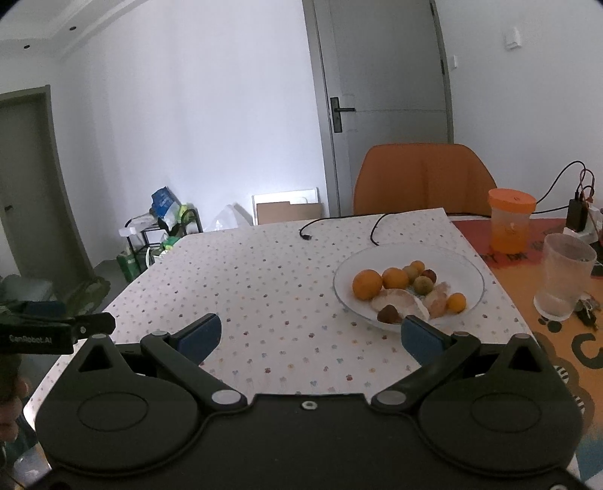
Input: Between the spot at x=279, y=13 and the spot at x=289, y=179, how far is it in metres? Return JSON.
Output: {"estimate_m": 1.20}
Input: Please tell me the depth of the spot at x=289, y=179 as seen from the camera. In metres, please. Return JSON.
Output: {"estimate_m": 1.86}
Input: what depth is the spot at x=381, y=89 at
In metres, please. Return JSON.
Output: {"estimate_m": 1.52}
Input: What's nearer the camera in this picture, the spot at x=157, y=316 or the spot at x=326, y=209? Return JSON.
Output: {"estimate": "spot at x=157, y=316"}
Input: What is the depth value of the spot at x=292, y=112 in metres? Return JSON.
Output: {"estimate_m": 1.67}
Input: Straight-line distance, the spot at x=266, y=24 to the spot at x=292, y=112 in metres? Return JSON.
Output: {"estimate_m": 0.68}
